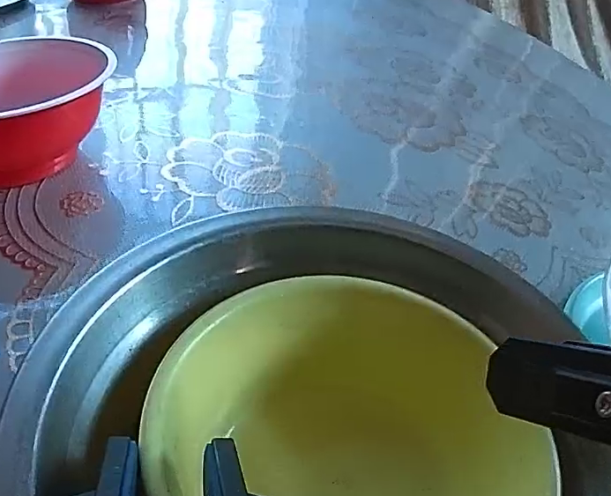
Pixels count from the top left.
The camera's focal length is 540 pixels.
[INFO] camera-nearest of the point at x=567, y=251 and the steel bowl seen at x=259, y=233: the steel bowl seen at x=259, y=233
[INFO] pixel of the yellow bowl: x=365, y=427
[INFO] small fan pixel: small fan not found
